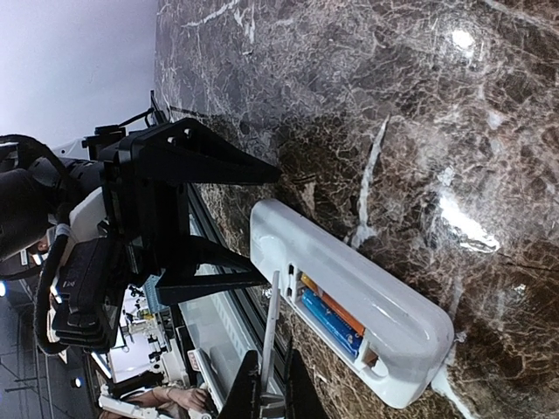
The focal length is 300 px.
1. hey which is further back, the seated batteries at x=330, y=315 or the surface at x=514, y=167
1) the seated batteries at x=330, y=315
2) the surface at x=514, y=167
1) the seated batteries at x=330, y=315
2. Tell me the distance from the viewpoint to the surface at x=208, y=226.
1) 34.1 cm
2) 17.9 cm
1) 34.1 cm
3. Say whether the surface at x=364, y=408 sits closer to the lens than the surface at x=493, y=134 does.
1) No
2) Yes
1) No
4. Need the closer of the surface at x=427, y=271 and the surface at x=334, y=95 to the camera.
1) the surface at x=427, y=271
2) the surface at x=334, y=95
1) the surface at x=427, y=271
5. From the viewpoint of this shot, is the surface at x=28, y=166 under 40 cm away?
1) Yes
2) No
1) Yes
